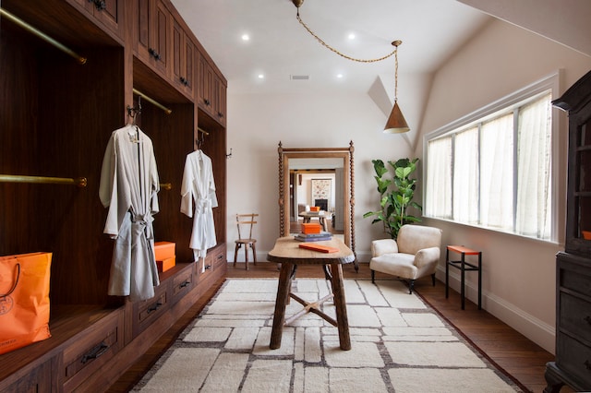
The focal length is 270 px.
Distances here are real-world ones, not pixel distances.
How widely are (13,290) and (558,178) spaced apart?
3.40 meters

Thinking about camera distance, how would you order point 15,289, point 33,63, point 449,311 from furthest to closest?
point 449,311 > point 33,63 > point 15,289

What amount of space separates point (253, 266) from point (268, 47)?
3255mm

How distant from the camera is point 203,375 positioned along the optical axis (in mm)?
1778

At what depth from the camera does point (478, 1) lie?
1683 millimetres

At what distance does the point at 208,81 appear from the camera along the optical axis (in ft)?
11.5

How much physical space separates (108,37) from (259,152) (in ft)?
10.5

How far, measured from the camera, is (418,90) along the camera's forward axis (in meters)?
4.17

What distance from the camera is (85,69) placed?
1.84 metres

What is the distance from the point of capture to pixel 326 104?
4832 millimetres

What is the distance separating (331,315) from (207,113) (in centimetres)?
277

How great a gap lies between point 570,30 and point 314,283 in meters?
3.20

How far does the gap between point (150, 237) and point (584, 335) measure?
260 centimetres

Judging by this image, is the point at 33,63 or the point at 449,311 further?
the point at 449,311

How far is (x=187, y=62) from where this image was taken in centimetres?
290

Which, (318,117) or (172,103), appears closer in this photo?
(172,103)

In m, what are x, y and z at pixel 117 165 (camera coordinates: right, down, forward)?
(-1.13, -0.20, 1.75)

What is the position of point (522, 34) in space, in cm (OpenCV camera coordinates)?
(197, -141, 238)

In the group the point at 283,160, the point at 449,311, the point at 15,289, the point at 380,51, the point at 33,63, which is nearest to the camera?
the point at 15,289

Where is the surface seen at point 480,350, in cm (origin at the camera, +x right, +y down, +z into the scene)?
(140, 117, 208)

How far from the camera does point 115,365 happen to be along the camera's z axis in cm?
175

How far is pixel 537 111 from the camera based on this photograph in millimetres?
2318
